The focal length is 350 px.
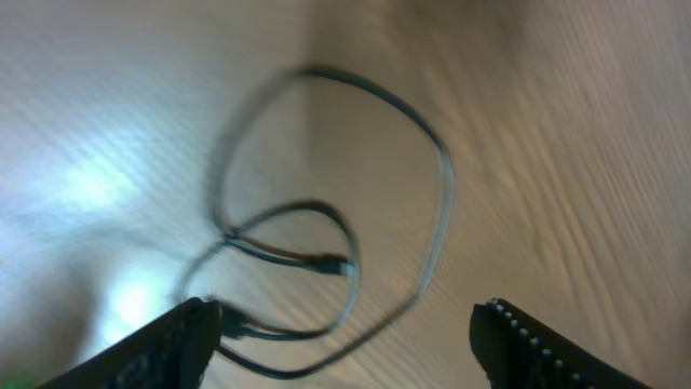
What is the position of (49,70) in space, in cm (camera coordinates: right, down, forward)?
(-15.3, -6.4, 17.8)

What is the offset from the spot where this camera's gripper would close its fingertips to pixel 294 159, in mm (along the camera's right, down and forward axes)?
(-33, -57, 129)

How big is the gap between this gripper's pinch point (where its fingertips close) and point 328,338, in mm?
197

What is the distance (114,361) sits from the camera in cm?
6.1

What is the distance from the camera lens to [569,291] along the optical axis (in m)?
0.33

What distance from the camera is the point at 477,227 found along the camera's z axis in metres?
0.28

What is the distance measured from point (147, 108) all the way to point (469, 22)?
203mm

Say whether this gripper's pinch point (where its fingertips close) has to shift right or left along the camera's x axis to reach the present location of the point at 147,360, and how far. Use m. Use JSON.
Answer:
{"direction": "left", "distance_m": 0.038}

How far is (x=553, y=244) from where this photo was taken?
0.30 meters

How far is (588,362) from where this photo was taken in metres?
0.06

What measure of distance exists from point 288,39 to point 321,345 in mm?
221

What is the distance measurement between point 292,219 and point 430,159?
105 millimetres

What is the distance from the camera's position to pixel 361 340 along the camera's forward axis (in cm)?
28.4

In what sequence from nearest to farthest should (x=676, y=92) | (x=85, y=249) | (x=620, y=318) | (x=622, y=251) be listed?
(x=85, y=249) → (x=676, y=92) → (x=622, y=251) → (x=620, y=318)

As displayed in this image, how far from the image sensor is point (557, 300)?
0.33 meters

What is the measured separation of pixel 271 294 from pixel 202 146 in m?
0.11

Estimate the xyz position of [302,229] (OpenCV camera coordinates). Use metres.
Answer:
(-0.031, 0.023, 0.241)

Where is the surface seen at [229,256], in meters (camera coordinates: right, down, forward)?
(-0.079, 0.041, 0.233)

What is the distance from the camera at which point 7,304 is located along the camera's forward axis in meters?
0.21

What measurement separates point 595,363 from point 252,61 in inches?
7.92

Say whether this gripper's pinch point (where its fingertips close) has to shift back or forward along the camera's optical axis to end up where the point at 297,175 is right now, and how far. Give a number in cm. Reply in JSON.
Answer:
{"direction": "forward", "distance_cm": 13.3}

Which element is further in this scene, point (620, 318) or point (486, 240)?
point (620, 318)

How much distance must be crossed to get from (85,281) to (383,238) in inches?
7.68

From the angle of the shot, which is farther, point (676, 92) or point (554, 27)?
point (676, 92)

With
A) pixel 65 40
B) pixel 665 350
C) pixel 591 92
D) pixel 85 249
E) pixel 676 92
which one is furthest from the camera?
pixel 665 350

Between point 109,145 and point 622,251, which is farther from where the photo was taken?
point 622,251

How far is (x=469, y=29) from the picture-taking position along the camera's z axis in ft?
0.74
